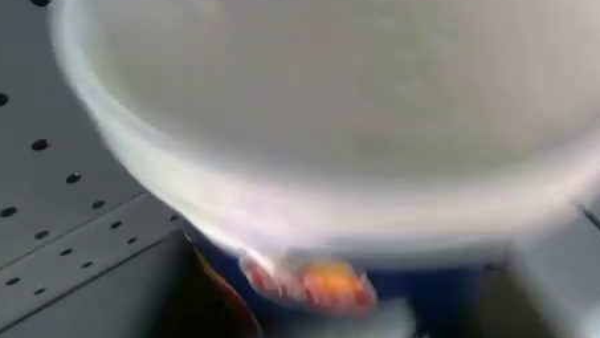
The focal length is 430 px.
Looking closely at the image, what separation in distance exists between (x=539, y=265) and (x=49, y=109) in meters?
0.247

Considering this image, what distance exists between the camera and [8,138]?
132 millimetres

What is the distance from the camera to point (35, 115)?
0.132 meters

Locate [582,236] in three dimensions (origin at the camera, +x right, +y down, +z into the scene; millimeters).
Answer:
(161, 39, 257)

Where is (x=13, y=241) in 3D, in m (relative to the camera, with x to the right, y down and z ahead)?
(-0.113, 0.029, 0.172)

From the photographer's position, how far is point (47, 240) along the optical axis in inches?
7.31

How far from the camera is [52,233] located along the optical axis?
0.601 feet

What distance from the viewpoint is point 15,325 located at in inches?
8.51

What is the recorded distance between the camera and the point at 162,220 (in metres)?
0.231

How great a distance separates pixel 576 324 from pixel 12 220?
0.875 ft

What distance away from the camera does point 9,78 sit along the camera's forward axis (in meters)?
0.116

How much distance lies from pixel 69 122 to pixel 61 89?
0.015m

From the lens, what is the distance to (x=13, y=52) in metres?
0.111

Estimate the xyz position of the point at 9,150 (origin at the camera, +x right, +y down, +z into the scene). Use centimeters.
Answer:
(-9.1, -0.6, 13.7)

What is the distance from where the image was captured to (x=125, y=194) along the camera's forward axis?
0.193 metres
